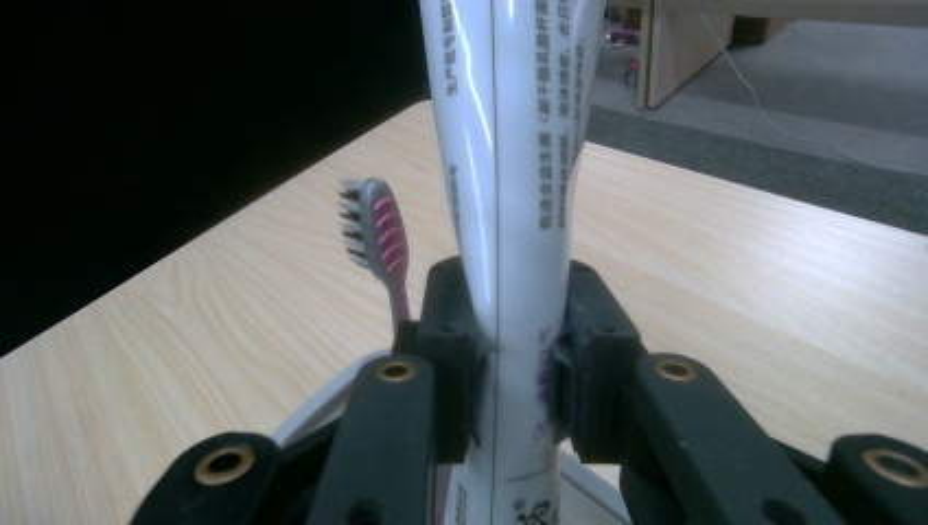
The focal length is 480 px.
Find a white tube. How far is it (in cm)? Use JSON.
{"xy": [511, 49], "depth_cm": 7.1}
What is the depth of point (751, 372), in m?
0.26
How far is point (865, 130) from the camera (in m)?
1.34
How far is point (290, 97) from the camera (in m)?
0.56
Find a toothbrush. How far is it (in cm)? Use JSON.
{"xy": [373, 226], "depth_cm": 13.0}
